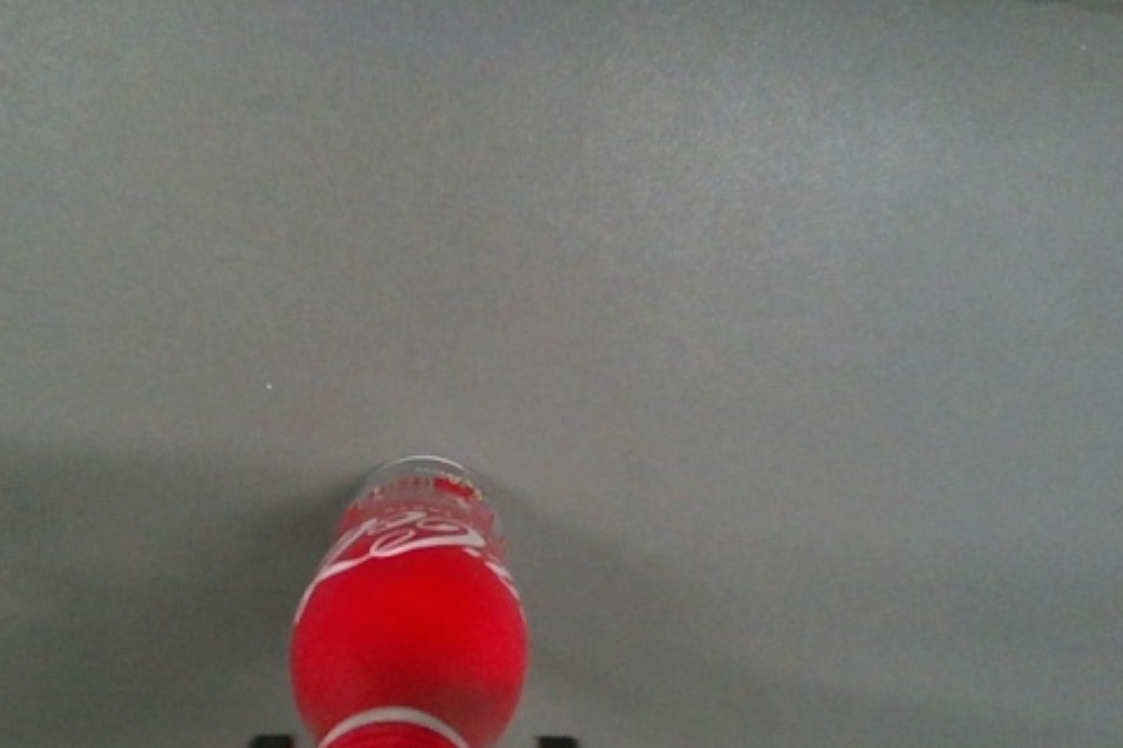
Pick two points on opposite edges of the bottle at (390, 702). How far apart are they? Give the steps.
True size ≈ 4.3 cm
Opposite edges: (298, 702), (515, 702)
Size in pixels = 515 − 298 = 217 px
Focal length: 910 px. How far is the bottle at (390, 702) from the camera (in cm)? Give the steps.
Depth = focal length × true size / size in pixels = 910 × 4.3 / 217 = 18.0 cm
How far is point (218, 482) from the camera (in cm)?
29.5
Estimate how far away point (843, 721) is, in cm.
32.1
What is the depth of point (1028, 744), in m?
0.326
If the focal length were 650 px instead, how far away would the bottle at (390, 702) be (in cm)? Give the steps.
Depth = focal length × true size / size in pixels = 650 × 4.3 / 217 = 12.9 cm
